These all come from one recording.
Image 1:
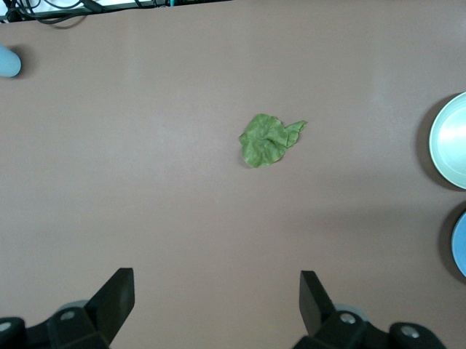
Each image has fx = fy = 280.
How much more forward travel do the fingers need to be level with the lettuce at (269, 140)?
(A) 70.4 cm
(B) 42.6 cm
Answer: B
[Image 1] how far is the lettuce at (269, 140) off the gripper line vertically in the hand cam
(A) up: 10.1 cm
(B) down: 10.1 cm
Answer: A
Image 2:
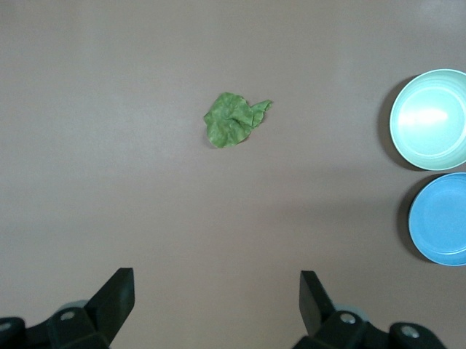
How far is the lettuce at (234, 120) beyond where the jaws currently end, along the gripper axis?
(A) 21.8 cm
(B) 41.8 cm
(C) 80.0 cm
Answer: B
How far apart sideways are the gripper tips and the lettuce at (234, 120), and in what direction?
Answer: right: 0.9 cm
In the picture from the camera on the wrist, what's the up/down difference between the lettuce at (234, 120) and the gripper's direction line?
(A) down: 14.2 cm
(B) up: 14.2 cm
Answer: B
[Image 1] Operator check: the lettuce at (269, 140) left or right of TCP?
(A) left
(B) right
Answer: B
